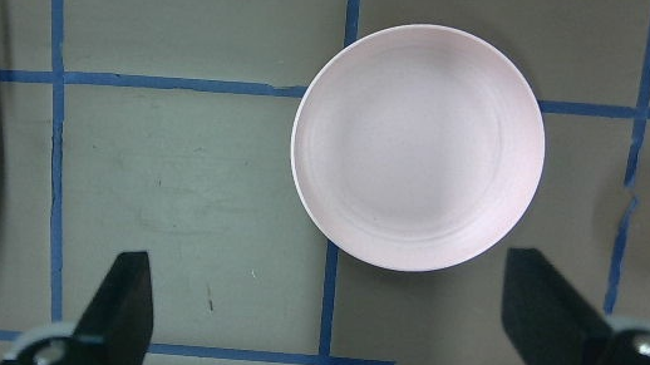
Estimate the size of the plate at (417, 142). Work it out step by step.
Actual size: about 19.4 cm
Opposite edges: (291, 147), (543, 147)
Size in the image = 543 - 291 = 252 px
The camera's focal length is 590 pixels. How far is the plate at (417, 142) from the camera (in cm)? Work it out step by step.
Distance = focal length * actual size / size in the image = 590 * 19.4 / 252 = 45.4 cm
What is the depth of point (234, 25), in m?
0.471
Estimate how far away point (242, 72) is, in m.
0.476
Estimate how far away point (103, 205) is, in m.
0.498
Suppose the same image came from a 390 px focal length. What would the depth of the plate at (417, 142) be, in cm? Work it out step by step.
Distance = focal length * actual size / size in the image = 390 * 19.4 / 252 = 30.0 cm
